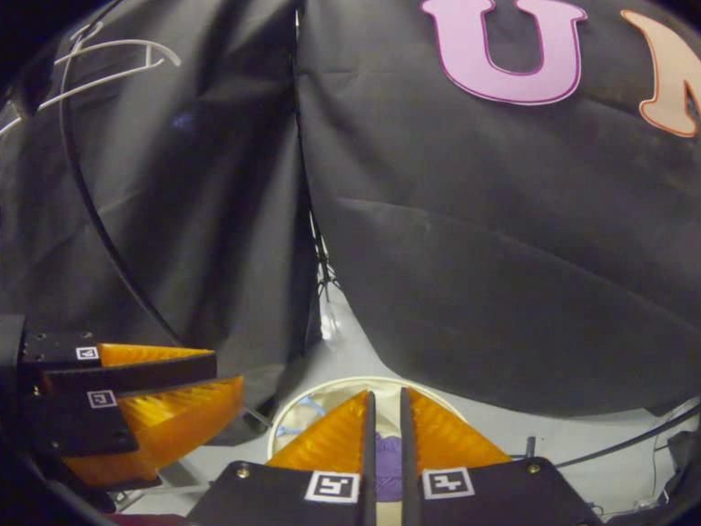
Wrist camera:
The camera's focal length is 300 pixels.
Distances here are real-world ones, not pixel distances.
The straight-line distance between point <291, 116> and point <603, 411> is 130 cm.
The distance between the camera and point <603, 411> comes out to 49 cm.
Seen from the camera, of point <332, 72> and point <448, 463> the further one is point <332, 72>.
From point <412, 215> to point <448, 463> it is 61 cm.
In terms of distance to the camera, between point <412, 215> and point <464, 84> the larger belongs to point <412, 215>.
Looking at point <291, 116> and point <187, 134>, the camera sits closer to point <187, 134>.
